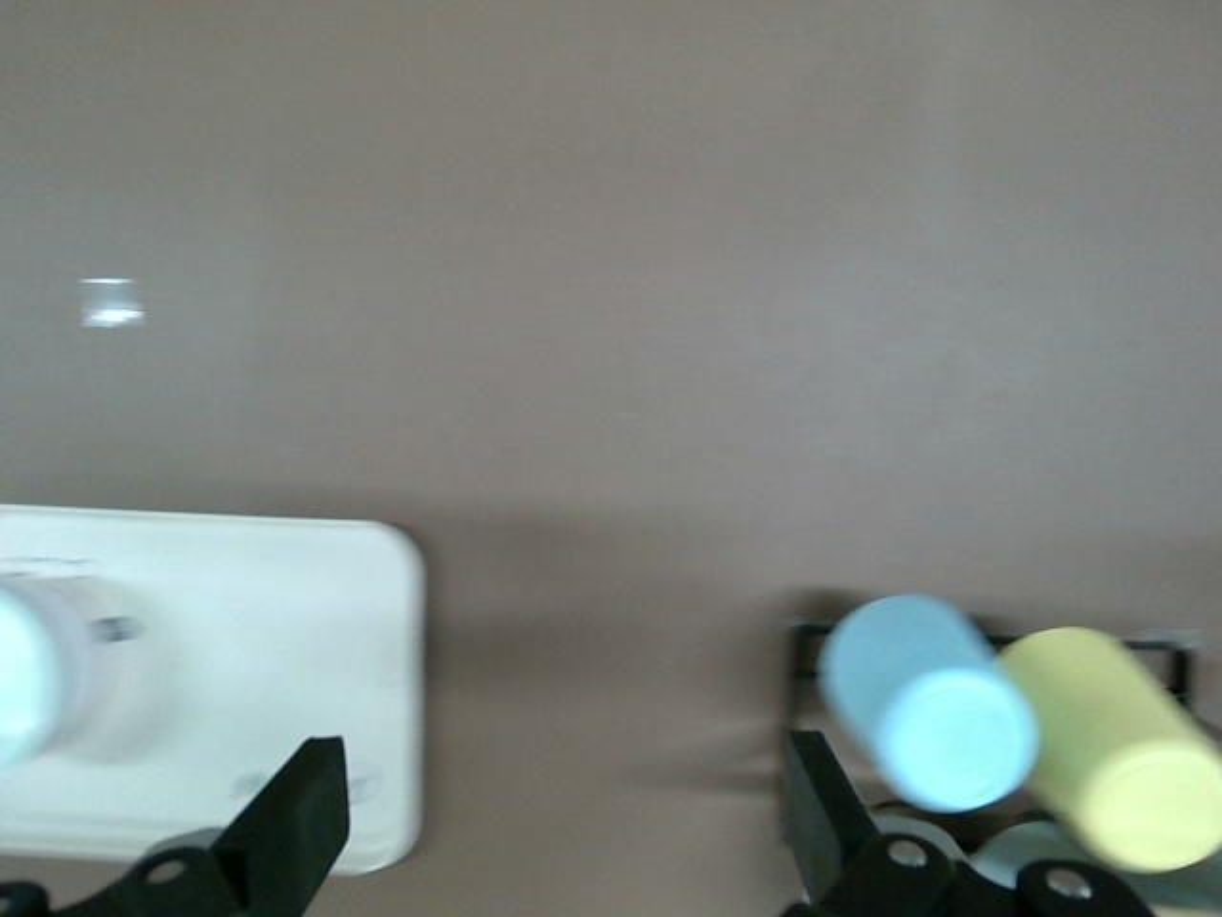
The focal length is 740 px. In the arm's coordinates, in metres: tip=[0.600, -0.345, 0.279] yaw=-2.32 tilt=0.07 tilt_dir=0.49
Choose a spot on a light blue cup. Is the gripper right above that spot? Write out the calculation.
Light blue cup: pixel (913, 686)
Where the gripper would land: (632, 538)
Gap right in the picture ≈ 0.117 m
Gap up in the picture ≈ -0.033 m
Picture right, in the arm's axes = (cos(yaw), sin(yaw)) = (cos(-2.32), sin(-2.32)) = (-0.681, -0.732)
Picture up, in the arm's axes = (-sin(yaw), cos(yaw)) = (0.732, -0.681)
Move = gap right · picture right + gap up · picture up = 0.117 · (-0.681, -0.732) + (-0.033) · (0.732, -0.681) = (-0.104, -0.063) m
New position = tip + move = (0.600, -0.345) + (-0.104, -0.063) = (0.496, -0.408) m
Length of the move = √((-0.104)² + (-0.063)²) = 0.122 m
Lined up (within 0.02 m)? 0.122 ≥ 0.02, so no
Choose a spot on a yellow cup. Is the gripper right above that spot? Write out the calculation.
Yellow cup: pixel (1127, 772)
Where the gripper would land: (632, 538)
Gap right in the picture ≈ 0.196 m
Gap up in the picture ≈ -0.065 m
Picture right, in the arm's axes = (cos(yaw), sin(yaw)) = (cos(-2.32), sin(-2.32)) = (-0.681, -0.732)
Picture up, in the arm's axes = (-sin(yaw), cos(yaw)) = (0.732, -0.681)
Move = gap right · picture right + gap up · picture up = 0.196 · (-0.681, -0.732) + (-0.065) · (0.732, -0.681) = (-0.181, -0.099) m
New position = tip + move = (0.600, -0.345) + (-0.181, -0.099) = (0.419, -0.444) m
Length of the move = √((-0.181)² + (-0.099)²) = 0.206 m
Lined up (within 0.02 m)? 0.206 ≥ 0.02, so no
